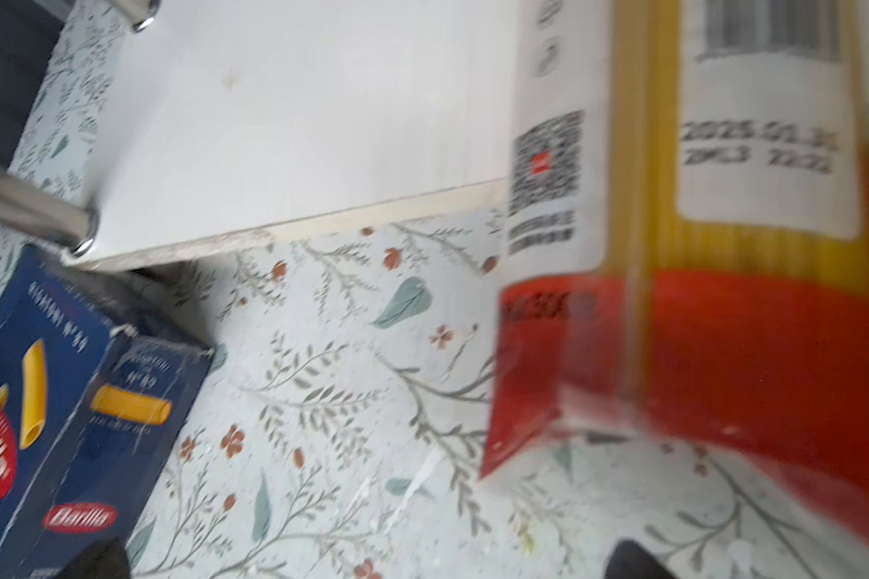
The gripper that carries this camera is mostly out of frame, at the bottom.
Operator: Is the wide rigatoni box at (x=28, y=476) right of the gripper or left of it?
Robot: left
Operator: Along the approach vector, what's the offset from the TCP to the wide rigatoni box? Give it in centimeters. Don't use digits.
Robot: thirteen centimetres
